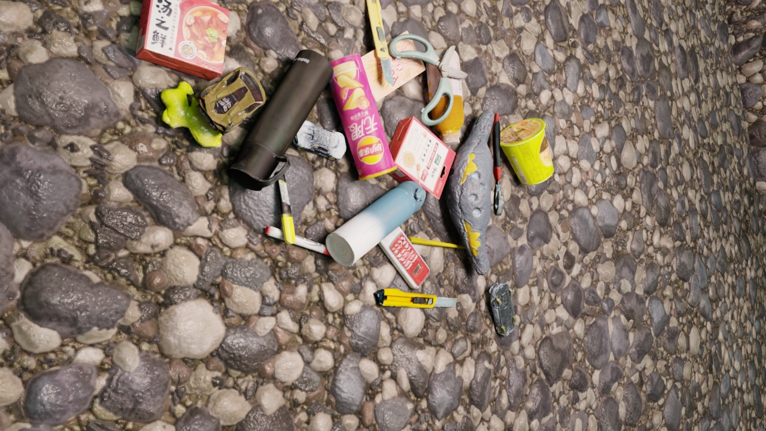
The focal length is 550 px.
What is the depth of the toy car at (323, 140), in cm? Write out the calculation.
Edges: (297, 132), (346, 150)
Physical size across the line of sight ≈ 8.9 cm
Apparent size = √((346 − 297)² + (150 − 132)²) = 52 px
Depth = focal length × physical size / apparent size = 550 × 8.9 / 52 = 94.1 cm
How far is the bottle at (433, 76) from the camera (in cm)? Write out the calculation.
Edges: (446, 49), (453, 147)
Physical size across the line of sight ≈ 19.8 cm
Apparent size = √((453 − 446)² + (147 − 49)²) = 98 px
Depth = focal length × physical size / apparent size = 550 × 19.8 / 98 = 111.1 cm
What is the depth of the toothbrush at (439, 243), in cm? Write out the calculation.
Edges: (409, 240), (463, 246)
Physical size across the line of sight ≈ 11.1 cm
Apparent size = √((463 − 409)² + (246 − 240)²) = 54 px
Depth = focal length × physical size / apparent size = 550 × 11.1 / 54 = 113.1 cm
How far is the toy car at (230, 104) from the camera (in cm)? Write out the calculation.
Edges: (204, 117), (259, 81)
Physical size across the line of sight ≈ 9.8 cm
Apparent size = √((259 − 204)² + (117 − 81)²) = 66 px
Depth = focal length × physical size / apparent size = 550 × 9.8 / 66 = 81.7 cm
